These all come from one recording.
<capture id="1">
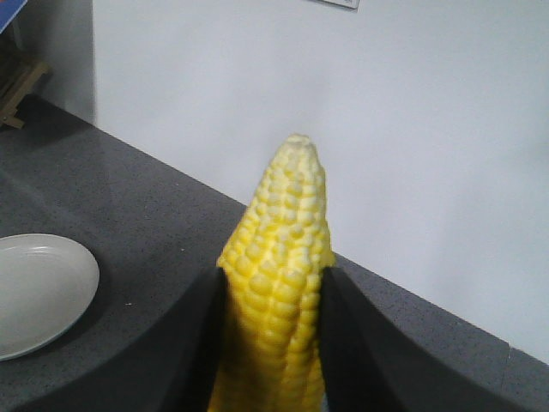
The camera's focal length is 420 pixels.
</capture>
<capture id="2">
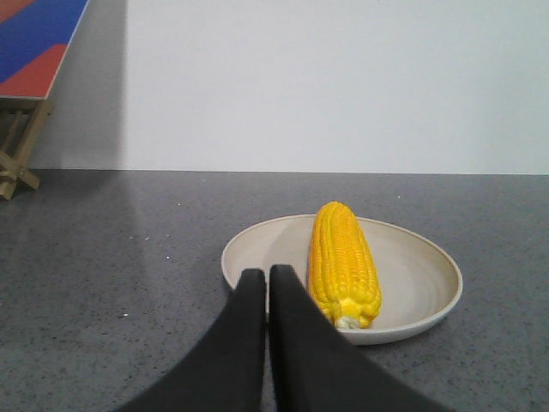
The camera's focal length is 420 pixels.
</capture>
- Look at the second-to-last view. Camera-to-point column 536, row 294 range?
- around 55.9 cm
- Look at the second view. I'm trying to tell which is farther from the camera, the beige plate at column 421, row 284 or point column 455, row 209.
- point column 455, row 209
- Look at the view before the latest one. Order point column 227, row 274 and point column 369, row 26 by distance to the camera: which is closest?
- point column 227, row 274
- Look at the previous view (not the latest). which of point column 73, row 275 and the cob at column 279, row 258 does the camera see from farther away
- point column 73, row 275
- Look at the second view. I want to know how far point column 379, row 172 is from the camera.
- around 70.5 cm
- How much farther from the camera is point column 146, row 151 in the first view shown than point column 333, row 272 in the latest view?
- 59.2 cm
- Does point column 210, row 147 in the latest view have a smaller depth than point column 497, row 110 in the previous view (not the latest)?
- no
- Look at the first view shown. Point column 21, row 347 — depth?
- around 50.6 cm
